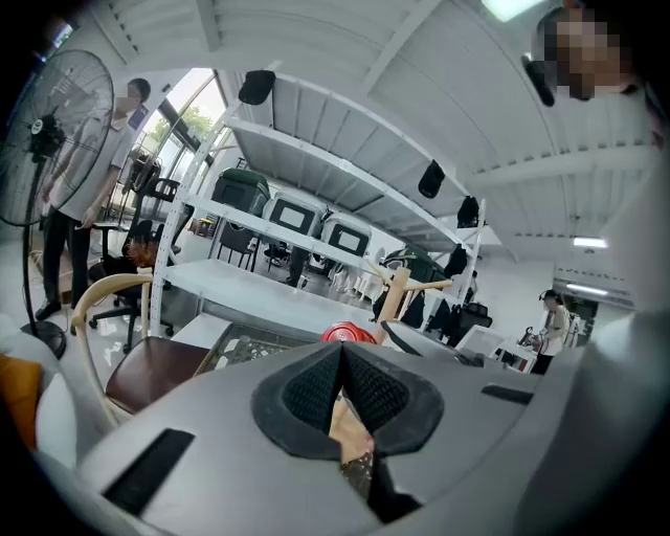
Does the mug tree at <400, 289> sit beyond the 35 cm mark from the camera? Yes or no?
no
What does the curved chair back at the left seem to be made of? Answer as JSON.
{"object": "curved chair back", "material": "wood"}
At what distance from the camera does the spot at <223, 258> appear?
The depth is 222 cm.
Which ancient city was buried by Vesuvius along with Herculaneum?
Pompeii
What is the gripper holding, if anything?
Nothing clearly visible
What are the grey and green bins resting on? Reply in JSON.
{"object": "bins", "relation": "on", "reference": "white shelving rack"}
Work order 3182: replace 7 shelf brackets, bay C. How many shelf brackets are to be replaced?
The work order calls for 7 shelf brackets to be replaced.
The spot at <349, 333> to the mug tree at <400, 289>, how far?
About 10 cm apart.
For this image, determine the depth of the spot at <444, 206>.
130 cm or so.
